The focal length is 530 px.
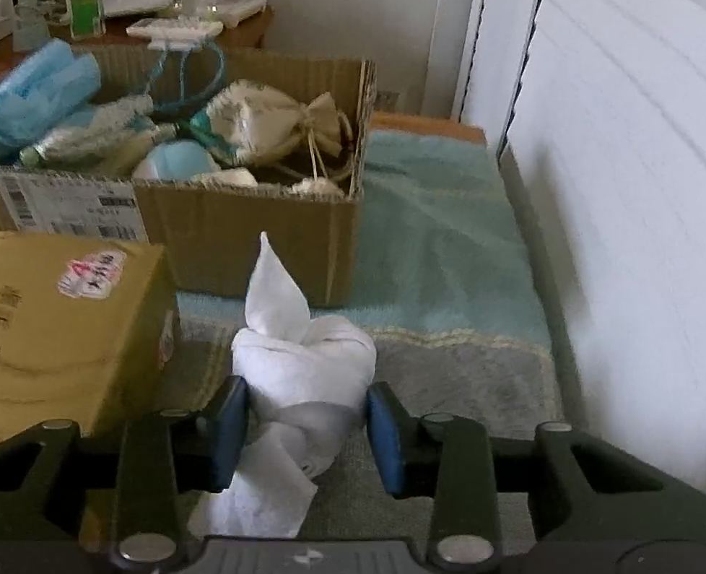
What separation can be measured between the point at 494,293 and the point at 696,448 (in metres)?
0.135

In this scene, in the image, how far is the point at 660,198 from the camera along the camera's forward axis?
0.616ft

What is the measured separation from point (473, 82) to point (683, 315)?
2.310ft

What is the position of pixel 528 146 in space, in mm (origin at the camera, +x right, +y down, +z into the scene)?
(128, -101, 369)

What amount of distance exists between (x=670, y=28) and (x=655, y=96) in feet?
0.100

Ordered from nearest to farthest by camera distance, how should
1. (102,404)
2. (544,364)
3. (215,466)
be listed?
(215,466) < (102,404) < (544,364)

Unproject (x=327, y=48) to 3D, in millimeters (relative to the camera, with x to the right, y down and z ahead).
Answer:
(-39, -412, 873)

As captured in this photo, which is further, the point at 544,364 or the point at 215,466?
the point at 544,364

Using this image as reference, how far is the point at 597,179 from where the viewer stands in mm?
250

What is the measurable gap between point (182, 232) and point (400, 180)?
15.6 centimetres

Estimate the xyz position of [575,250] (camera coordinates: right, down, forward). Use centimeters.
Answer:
(11.9, -1.9, 27.1)

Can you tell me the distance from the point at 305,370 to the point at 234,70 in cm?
22.6

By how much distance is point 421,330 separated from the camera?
23.8 centimetres

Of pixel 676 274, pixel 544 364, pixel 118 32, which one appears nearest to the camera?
pixel 676 274

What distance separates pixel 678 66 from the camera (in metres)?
0.171

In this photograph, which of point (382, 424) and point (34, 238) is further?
point (34, 238)

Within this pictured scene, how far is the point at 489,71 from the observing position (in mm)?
669

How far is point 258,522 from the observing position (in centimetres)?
12.0

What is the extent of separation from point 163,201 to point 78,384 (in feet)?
0.305

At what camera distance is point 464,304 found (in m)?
0.253

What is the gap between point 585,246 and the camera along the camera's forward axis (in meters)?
0.258

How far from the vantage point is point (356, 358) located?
0.473 ft

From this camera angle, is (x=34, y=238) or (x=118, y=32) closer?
(x=34, y=238)
